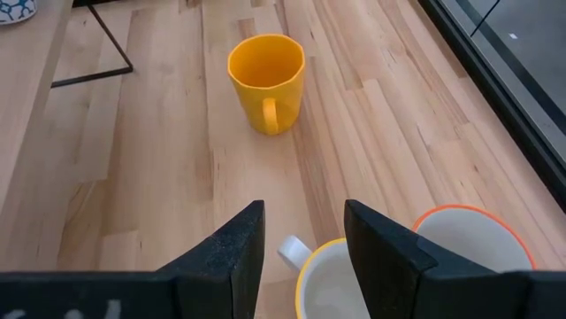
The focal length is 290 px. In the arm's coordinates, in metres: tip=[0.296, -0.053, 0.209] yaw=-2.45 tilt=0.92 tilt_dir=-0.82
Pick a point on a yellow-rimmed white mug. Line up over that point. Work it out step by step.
Yellow-rimmed white mug: pixel (329, 298)
Going straight down, the gripper lands at: (310, 270)
Error right in the image ~ 0.016 m
Error up in the image ~ -0.012 m
Image right, in the arm's axes = (cos(yaw), sin(yaw)) = (cos(-2.45), sin(-2.45)) = (-0.770, -0.638)
Image up, in the arm's axes = (-sin(yaw), cos(yaw)) = (0.638, -0.770)
Move = error right * image right + error up * image up = 0.016 * (-0.770, -0.638) + (-0.012) * (0.638, -0.770) = (-0.020, -0.001) m
Target = tip + move = (0.296, -0.053) + (-0.020, -0.001) = (0.276, -0.054) m
Length of the move = sqrt((-0.020)**2 + (-0.001)**2) = 0.02002 m
Already lined up (within 0.02 m)? 0.02002 >= 0.02, so no
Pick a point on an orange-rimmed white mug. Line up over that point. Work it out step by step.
Orange-rimmed white mug: pixel (461, 227)
Going straight down, the gripper lands at: (310, 270)
Error right in the image ~ 0.121 m
Error up in the image ~ 0.033 m
Image right, in the arm's axes = (cos(yaw), sin(yaw)) = (cos(-2.45), sin(-2.45)) = (-0.770, -0.638)
Image up, in the arm's axes = (-sin(yaw), cos(yaw)) = (0.638, -0.770)
Move = error right * image right + error up * image up = 0.121 * (-0.770, -0.638) + 0.033 * (0.638, -0.770) = (-0.072, -0.103) m
Target = tip + move = (0.296, -0.053) + (-0.072, -0.103) = (0.224, -0.156) m
Length of the move = sqrt((-0.072)**2 + (-0.103)**2) = 0.126 m
Already lined up (within 0.02 m)? 0.126 >= 0.02, so no
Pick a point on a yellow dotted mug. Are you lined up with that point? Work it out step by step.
Yellow dotted mug: pixel (266, 58)
Going straight down, the gripper lands at: (310, 270)
Error right in the image ~ -0.045 m
Error up in the image ~ 0.258 m
Image right, in the arm's axes = (cos(yaw), sin(yaw)) = (cos(-2.45), sin(-2.45)) = (-0.770, -0.638)
Image up, in the arm's axes = (-sin(yaw), cos(yaw)) = (0.638, -0.770)
Move = error right * image right + error up * image up = -0.045 * (-0.770, -0.638) + 0.258 * (0.638, -0.770) = (0.199, -0.170) m
Target = tip + move = (0.296, -0.053) + (0.199, -0.170) = (0.495, -0.223) m
Length of the move = sqrt(0.199**2 + (-0.170)**2) = 0.262 m
Lined up (within 0.02 m)? 0.262 >= 0.02, so no
